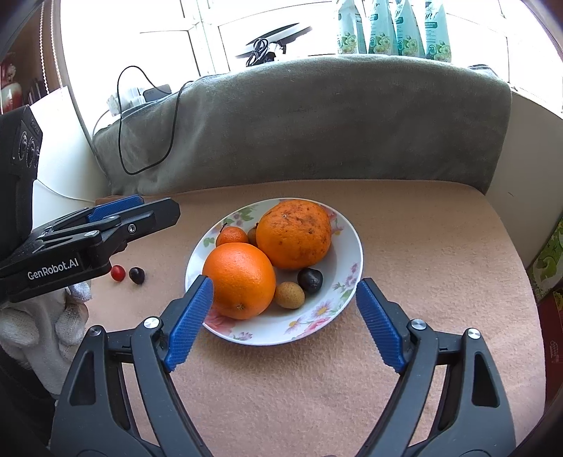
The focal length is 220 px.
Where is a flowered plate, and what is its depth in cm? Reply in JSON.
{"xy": [278, 326], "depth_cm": 16.1}
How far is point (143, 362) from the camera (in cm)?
4.6
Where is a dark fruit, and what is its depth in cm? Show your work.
Pixel: (309, 278)
Opposite edges: (297, 280), (322, 280)
Apparent size = 322 - 297 = 25 px
True size ≈ 2.3 cm
Distance from the camera = focal length × true size / apparent size = 220 × 2.3 / 25 = 20.2 cm
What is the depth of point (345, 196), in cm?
28.0
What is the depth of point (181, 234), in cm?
30.7
